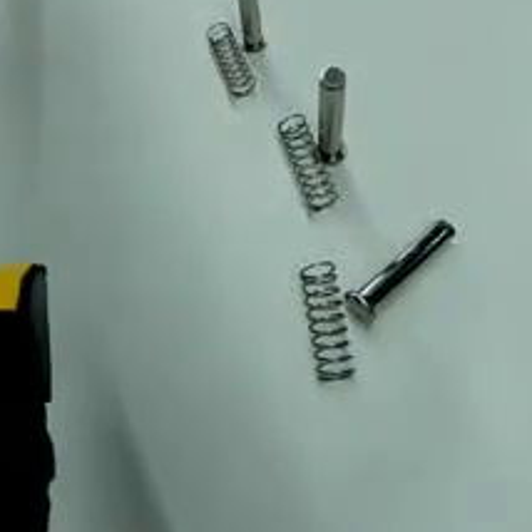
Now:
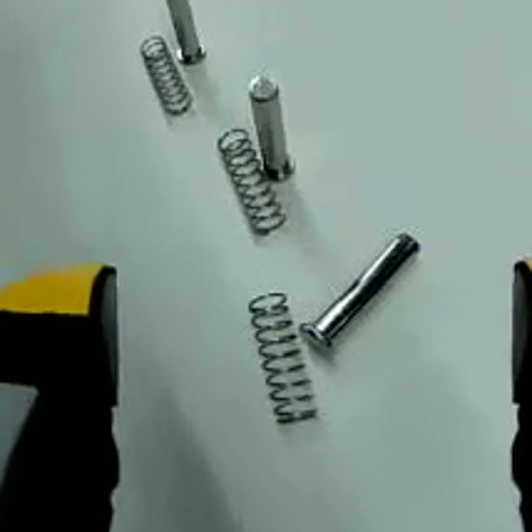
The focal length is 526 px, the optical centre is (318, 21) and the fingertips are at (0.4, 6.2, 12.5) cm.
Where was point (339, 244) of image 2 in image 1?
[384, 224]
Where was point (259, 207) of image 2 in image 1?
[315, 185]
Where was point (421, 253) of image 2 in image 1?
[456, 238]
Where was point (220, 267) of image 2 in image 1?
[274, 237]
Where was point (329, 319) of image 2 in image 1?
[372, 288]
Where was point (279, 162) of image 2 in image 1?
[333, 147]
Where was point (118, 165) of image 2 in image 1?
[180, 139]
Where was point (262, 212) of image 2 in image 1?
[317, 190]
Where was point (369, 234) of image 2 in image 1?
[412, 217]
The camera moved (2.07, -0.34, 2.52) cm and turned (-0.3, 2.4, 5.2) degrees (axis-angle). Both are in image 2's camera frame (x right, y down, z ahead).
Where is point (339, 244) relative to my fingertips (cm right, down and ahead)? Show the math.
Same point in image 1: (384, 224)
Lens distortion: too large to triangulate
Estimated depth ≈ 20.8 cm
Right of the camera ≈ 0.9 cm
Down from the camera ≈ 9.5 cm
From the fingertips = (right, down, depth) - fingertips = (0.9, 9.5, 20.8) - (0.4, 6.2, 12.5) = (0.5, 3.3, 8.3) cm
Between the fingers? no
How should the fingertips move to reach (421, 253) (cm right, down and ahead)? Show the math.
Same point in image 1: (456, 238)
Lens distortion: large, but it mostly cancels out here
With the camera's turn undone = (456, 238) rotated by (0.3, -2.4, -5.2) degrees = (451, 220)
Shift in y = 220 - 253 = -33 px
Pixels from centre = 220 - 21 = 199 px
Depth = (focal length · move down - pixels from centre · move ahead) / shift = (526 · (-0.34) - 199 · 2.52) / (-33) = (-178.84 - 501.48) / (-33) = -680.32 / (-33) = 20.6 cm
Right of the camera ≈ 4.4 cm
Down from the camera ≈ 9.9 cm
From the fingertips = (right, down, depth) - fingertips = (4.4, 9.9, 20.6) - (0.4, 6.2, 12.5) = (4.0, 3.7, 8.1) cm
Between the fingers? no
